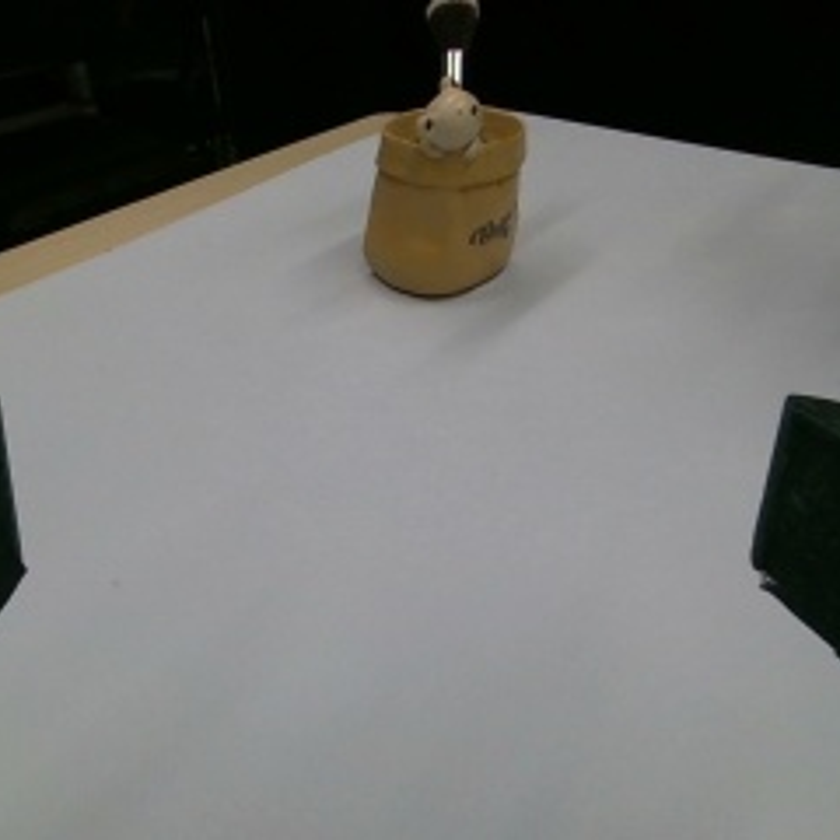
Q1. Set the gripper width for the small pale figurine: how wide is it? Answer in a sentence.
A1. To grasp the small pale figurine, the gripper must open about 0.027 m.

